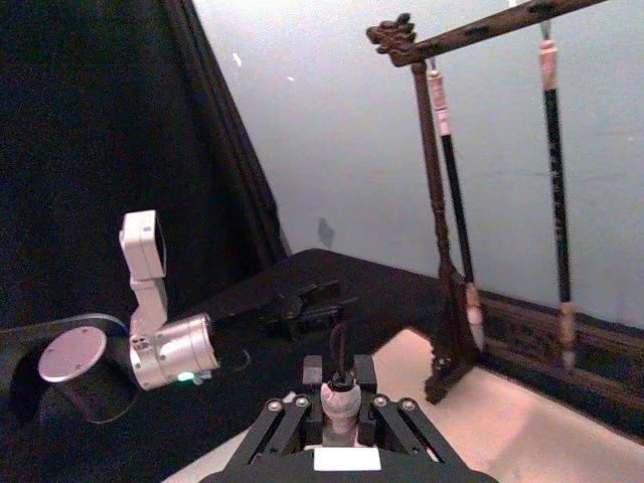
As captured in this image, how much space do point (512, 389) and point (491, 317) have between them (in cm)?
9.1

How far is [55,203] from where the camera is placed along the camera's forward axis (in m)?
0.77

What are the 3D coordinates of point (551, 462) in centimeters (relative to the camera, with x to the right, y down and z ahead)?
(19.1, 18.2, 32.3)

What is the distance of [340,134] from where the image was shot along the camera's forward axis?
0.70m

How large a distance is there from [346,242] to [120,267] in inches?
19.30

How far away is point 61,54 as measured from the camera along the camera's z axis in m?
0.76

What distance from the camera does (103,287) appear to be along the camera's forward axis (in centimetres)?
83.4

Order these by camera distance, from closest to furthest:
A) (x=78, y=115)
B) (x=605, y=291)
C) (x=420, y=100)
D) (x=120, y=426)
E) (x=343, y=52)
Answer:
1. (x=420, y=100)
2. (x=605, y=291)
3. (x=120, y=426)
4. (x=343, y=52)
5. (x=78, y=115)

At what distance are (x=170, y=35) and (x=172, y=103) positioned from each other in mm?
147

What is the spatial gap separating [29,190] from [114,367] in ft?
1.85

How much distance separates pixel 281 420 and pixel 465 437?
0.31 metres

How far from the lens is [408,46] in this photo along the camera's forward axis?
12.60 inches

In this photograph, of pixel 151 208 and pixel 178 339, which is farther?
pixel 151 208

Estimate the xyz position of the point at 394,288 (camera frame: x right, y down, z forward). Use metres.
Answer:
(0.124, 0.077, 0.657)

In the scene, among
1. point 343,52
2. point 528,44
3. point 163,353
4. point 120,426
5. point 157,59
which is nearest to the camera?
point 163,353

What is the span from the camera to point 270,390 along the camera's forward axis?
51.3cm

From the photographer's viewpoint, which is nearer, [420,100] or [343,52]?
[420,100]

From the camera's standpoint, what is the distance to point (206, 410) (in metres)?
0.51

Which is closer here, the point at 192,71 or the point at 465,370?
the point at 465,370

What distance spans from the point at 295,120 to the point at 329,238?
263 millimetres

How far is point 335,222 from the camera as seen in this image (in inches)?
32.82

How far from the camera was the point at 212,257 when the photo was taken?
97.7 centimetres

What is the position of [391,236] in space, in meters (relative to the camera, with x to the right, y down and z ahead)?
(0.129, -0.009, 0.709)
